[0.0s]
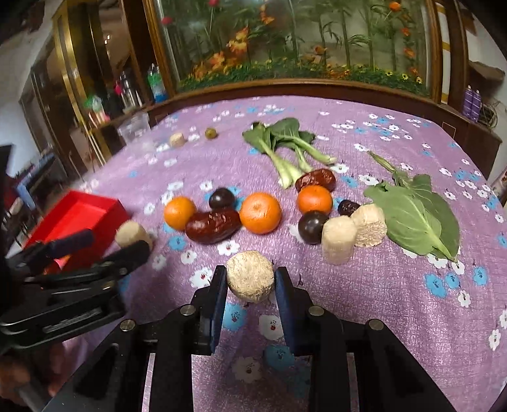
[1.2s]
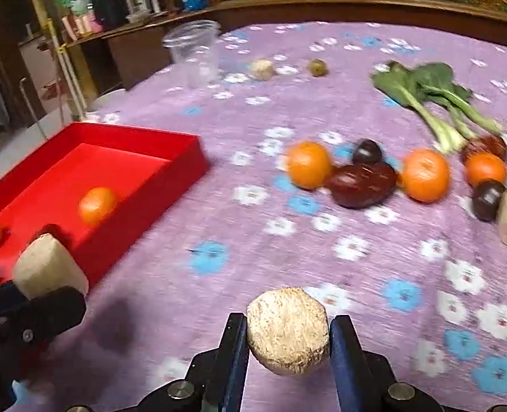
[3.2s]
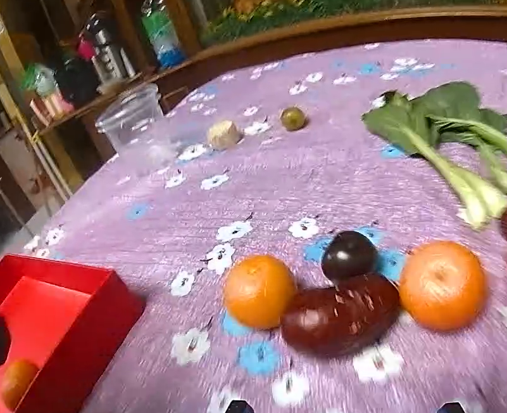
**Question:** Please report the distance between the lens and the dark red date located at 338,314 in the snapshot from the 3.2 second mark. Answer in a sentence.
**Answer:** The camera sees the dark red date located at 338,314 in the snapshot from the 3.2 second mark at a depth of 14.5 cm.

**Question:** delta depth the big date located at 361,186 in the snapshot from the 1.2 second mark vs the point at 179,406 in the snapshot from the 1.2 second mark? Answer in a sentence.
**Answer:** The extra depth of the big date located at 361,186 in the snapshot from the 1.2 second mark over the point at 179,406 in the snapshot from the 1.2 second mark is 15.2 cm.

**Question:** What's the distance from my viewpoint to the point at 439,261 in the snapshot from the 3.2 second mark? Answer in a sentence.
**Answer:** The estimated depth of the point at 439,261 in the snapshot from the 3.2 second mark from the camera is 13.8 cm.

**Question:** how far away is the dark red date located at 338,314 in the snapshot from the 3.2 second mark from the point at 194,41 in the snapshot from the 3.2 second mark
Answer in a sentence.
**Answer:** Measured point to point, the point at 194,41 in the snapshot from the 3.2 second mark and the dark red date located at 338,314 in the snapshot from the 3.2 second mark are 149.0 cm apart.

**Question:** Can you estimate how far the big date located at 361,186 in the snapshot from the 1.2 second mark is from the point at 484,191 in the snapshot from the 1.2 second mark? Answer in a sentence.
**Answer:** The distance of the point at 484,191 in the snapshot from the 1.2 second mark from the big date located at 361,186 in the snapshot from the 1.2 second mark is about 8.7 cm.

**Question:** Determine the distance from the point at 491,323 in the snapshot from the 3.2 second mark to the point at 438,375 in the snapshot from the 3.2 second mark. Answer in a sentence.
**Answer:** The estimated distance from the point at 438,375 in the snapshot from the 3.2 second mark to the point at 491,323 in the snapshot from the 3.2 second mark is 3.4 cm.

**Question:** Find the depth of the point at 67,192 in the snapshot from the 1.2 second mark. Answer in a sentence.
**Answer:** The point at 67,192 in the snapshot from the 1.2 second mark is at a depth of 33.1 cm.

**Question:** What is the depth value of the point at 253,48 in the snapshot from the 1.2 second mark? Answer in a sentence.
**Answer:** The point at 253,48 in the snapshot from the 1.2 second mark lies at roughly 57.8 cm from the camera.

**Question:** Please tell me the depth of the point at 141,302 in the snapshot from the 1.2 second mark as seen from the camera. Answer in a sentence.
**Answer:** The photo places the point at 141,302 in the snapshot from the 1.2 second mark at a depth of 20.7 cm.

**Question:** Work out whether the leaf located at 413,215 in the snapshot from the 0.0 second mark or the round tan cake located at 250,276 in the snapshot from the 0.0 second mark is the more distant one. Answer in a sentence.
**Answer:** Between the leaf located at 413,215 in the snapshot from the 0.0 second mark and the round tan cake located at 250,276 in the snapshot from the 0.0 second mark, the one lying at greater depth is the leaf.

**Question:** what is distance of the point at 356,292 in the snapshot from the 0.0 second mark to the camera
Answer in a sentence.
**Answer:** Measured from the camera, the point at 356,292 in the snapshot from the 0.0 second mark is 13.0 cm away.

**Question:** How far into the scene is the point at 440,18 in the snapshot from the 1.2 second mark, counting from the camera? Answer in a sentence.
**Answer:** Judging by eye, the point at 440,18 in the snapshot from the 1.2 second mark is 96.6 cm from the camera.

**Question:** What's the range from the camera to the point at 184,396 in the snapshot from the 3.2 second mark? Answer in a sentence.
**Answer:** The z-distance from the camera to the point at 184,396 in the snapshot from the 3.2 second mark is 16.9 cm.

